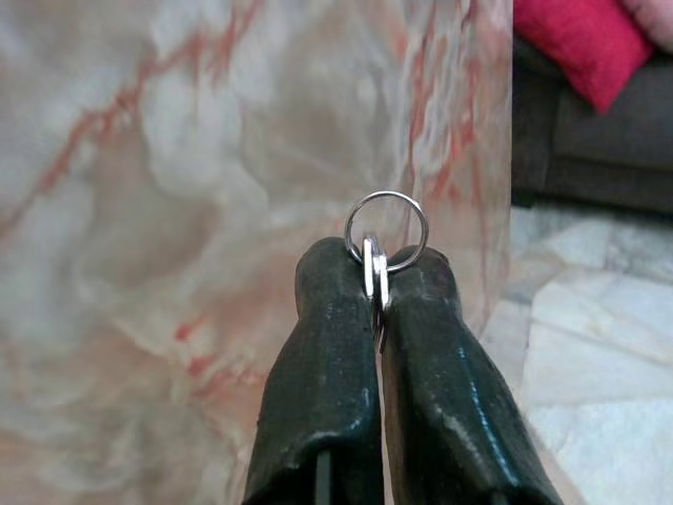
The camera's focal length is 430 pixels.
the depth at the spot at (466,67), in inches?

It's roughly 18.0 inches from the lens.

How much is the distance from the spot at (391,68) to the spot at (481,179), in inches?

I get 10.9 inches.

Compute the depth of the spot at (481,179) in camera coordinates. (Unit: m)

The depth is 0.567 metres.

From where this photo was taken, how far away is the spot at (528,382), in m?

Looks like 0.868 metres.

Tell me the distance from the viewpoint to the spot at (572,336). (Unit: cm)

Looks like 92.8 centimetres.

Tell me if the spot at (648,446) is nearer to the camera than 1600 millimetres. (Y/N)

Y

